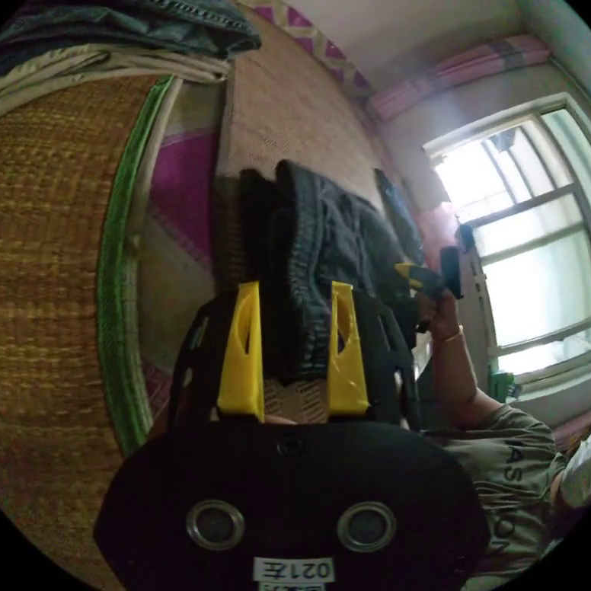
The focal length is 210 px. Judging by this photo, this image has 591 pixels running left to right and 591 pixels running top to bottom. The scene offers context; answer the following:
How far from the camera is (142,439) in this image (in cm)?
10.5

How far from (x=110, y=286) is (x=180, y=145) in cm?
18.1

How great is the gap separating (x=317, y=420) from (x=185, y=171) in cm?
32.5

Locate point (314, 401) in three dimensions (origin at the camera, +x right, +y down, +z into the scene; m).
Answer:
(0.022, 0.129, 0.244)

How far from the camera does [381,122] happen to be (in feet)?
4.84

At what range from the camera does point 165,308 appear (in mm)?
161

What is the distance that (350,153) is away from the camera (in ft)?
2.01

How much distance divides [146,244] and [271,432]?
0.587ft

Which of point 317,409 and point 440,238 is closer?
point 317,409

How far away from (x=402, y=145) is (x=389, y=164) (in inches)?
20.02

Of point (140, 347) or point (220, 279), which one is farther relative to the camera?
point (220, 279)

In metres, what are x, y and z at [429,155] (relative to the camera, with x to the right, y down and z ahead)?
(1.135, -1.154, 1.345)

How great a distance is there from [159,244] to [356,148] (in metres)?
0.84

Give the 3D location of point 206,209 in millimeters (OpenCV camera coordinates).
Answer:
(-96, -89, 205)

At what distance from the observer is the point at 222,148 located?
218 millimetres

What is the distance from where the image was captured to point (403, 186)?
55.53 inches

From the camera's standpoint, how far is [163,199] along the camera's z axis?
0.17m

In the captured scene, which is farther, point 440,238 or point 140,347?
point 440,238

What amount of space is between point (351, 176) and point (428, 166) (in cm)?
142.2

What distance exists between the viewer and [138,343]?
0.13 metres

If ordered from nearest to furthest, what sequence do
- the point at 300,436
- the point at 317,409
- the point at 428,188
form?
the point at 300,436 → the point at 317,409 → the point at 428,188

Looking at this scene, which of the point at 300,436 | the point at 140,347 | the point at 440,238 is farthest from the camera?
the point at 440,238

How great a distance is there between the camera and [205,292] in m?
0.19
